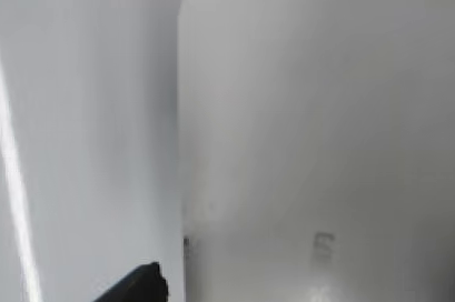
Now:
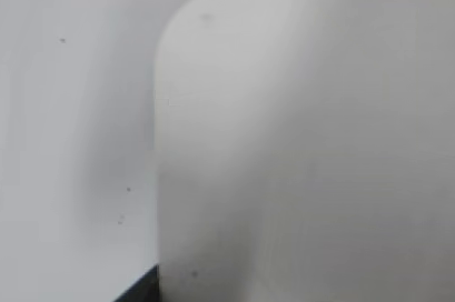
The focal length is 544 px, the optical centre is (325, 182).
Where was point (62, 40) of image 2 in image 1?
out of view
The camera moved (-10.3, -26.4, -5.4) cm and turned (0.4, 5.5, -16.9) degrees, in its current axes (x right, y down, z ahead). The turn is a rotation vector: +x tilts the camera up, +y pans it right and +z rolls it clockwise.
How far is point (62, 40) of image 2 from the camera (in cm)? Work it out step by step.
Match in image 1: out of view, so can't triangulate
Depth ≈ 13.0 cm
